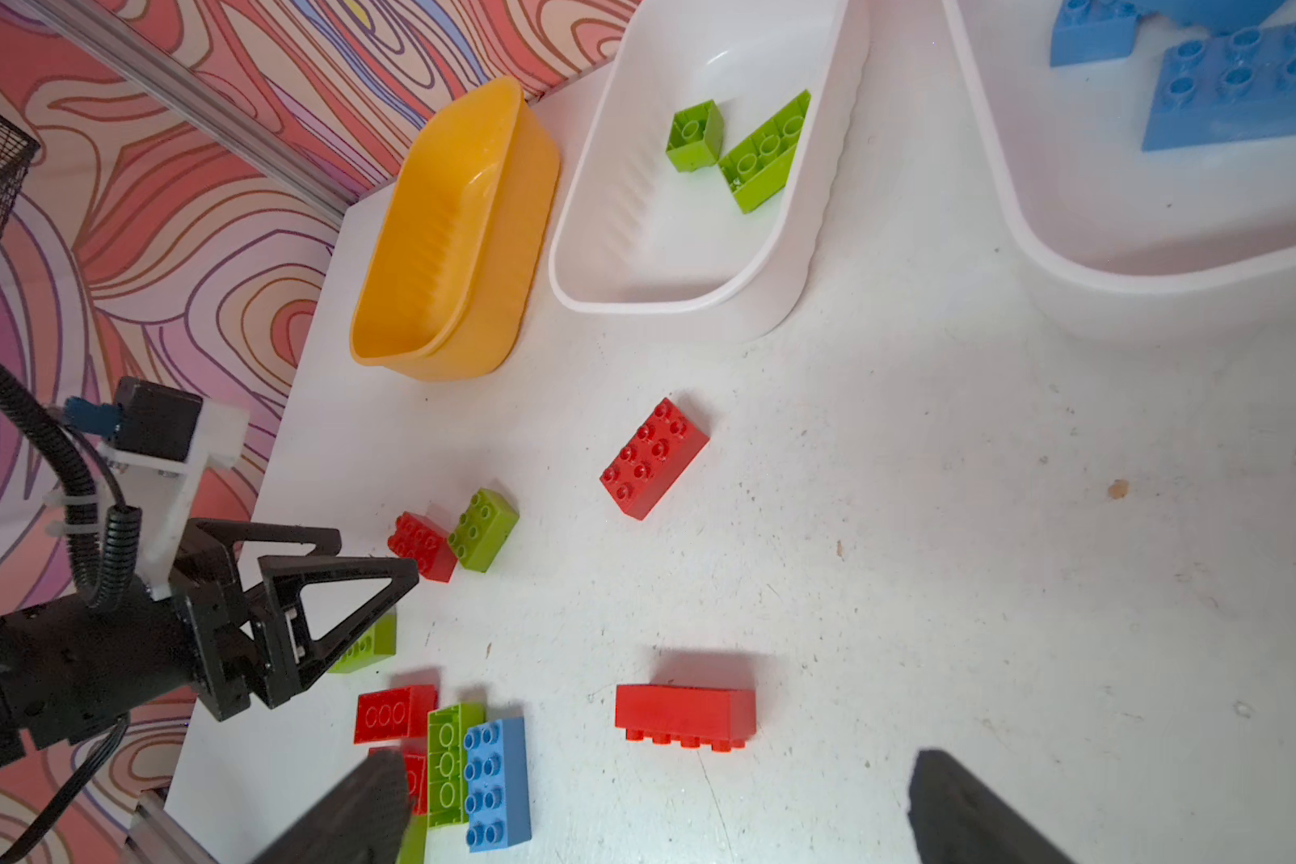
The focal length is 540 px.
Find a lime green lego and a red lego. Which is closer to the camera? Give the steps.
Lime green lego: pixel (490, 518), depth ≈ 38.3 cm
Red lego: pixel (668, 440), depth ≈ 31.8 cm
Depths: 31.8 < 38.3
Closer: red lego
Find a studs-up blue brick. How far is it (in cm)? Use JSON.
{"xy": [1244, 86], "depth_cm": 20.6}
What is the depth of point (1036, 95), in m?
0.270
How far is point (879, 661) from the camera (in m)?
0.244
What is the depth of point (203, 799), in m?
0.532
